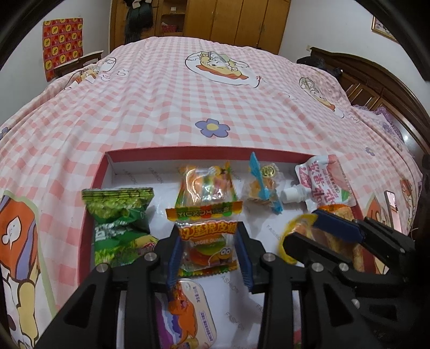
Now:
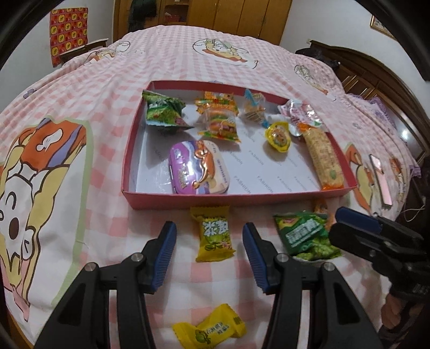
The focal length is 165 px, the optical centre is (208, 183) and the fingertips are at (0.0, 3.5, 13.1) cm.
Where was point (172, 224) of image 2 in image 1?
out of view
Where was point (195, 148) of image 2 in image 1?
[169, 298]
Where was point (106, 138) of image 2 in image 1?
[61, 254]
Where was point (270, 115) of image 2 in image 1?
[284, 187]
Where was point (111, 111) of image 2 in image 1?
[63, 201]
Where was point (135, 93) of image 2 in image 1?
[96, 159]
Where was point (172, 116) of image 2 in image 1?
[132, 250]
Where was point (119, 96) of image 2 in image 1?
[75, 165]
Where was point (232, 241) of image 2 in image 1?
out of view
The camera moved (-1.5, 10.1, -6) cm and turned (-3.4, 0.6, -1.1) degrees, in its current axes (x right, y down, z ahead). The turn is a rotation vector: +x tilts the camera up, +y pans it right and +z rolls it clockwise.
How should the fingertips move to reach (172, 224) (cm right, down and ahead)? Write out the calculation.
Match in image 1: out of view, so can't triangulate
Depth ≈ 11.1 cm
Right of the camera = (x − centre x) × depth ÷ focal length = (172 − 208) × 11.1 ÷ 165 = -2.4 cm
Down from the camera = (y − centre y) × depth ÷ focal length = (224 − 183) × 11.1 ÷ 165 = 2.8 cm
Offset = (right, down, depth) − fingertips = (-2.4, 2.8, 11.1) − (0.0, 3.5, 13.1) = (-2.4, -0.7, -2.0) cm
Would the fingertips close on that exact spot? maybe
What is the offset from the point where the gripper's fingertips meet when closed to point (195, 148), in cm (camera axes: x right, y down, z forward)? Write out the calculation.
Match in image 1: (169, 298)
Lens distortion: too large to triangulate
Depth ≈ 15.0 cm
Right of the camera = (x − centre x) × depth ÷ focal length = (195 − 208) × 15.0 ÷ 165 = -1.2 cm
Down from the camera = (y − centre y) × depth ÷ focal length = (148 − 183) × 15.0 ÷ 165 = -3.2 cm
Offset = (right, down, depth) − fingertips = (-1.2, -3.2, 15.0) − (0.0, 3.5, 13.1) = (-1.2, -6.7, 1.9) cm
Would the fingertips close on that exact spot? no
